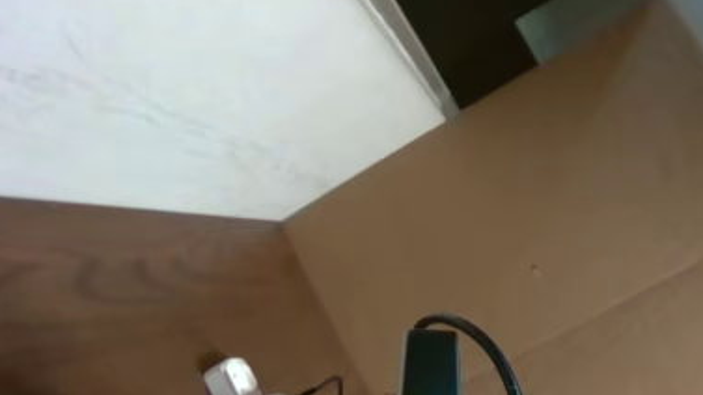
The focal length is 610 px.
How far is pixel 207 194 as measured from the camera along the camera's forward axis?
830 millimetres

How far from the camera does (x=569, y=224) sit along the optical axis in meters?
0.955

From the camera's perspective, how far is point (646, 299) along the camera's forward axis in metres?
0.905

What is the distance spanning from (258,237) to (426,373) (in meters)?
0.950

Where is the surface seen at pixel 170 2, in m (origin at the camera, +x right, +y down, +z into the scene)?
(-0.122, -0.133, 0.437)

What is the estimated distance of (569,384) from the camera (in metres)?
0.935

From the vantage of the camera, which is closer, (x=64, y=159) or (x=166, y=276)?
(x=64, y=159)

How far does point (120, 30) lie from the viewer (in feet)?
1.440

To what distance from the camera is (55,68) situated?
444 mm

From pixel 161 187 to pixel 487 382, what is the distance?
0.600 meters

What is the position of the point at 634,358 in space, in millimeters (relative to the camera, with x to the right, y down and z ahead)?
(448, 255, 903)

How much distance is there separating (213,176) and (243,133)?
0.098 metres

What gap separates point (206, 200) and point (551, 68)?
58.7 centimetres

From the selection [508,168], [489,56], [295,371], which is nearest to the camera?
[295,371]

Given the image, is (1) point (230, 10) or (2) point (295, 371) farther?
(2) point (295, 371)

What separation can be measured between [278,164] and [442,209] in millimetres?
318

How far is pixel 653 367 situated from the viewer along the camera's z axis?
35.17 inches

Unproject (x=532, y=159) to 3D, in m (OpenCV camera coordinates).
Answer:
(0.301, -0.064, 0.984)

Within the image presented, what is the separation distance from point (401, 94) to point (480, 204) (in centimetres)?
27.4

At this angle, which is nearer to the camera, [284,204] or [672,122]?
[672,122]

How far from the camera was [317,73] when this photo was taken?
2.136 feet

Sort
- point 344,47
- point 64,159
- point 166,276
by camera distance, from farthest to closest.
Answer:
point 166,276, point 344,47, point 64,159

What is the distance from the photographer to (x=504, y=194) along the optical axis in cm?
99.6
